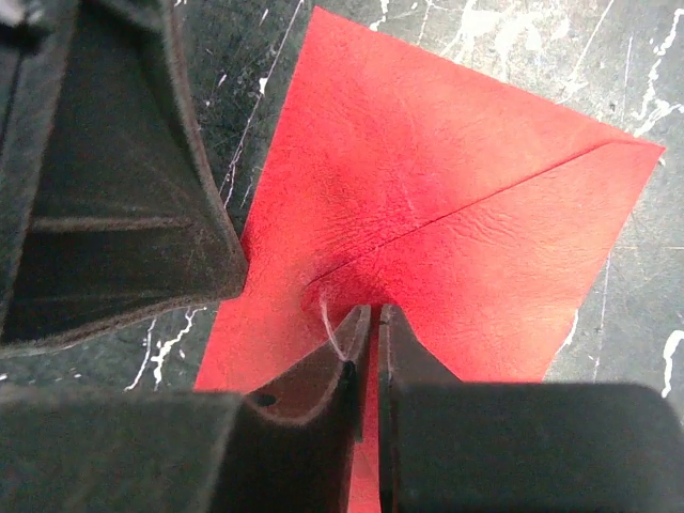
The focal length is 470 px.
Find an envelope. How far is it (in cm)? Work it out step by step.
Pixel: (448, 191)
Endpoints: (254, 196), (571, 322)
Span in pixels = sqrt((571 - 254)^2 + (322 - 196)^2) = 341 px
Actual span: about 11.0 cm
Distance = focal length * actual span / span in pixels = 470 * 11.0 / 341 = 15.2 cm
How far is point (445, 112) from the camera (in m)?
0.138
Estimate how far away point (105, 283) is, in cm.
9.9
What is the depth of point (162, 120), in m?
0.099
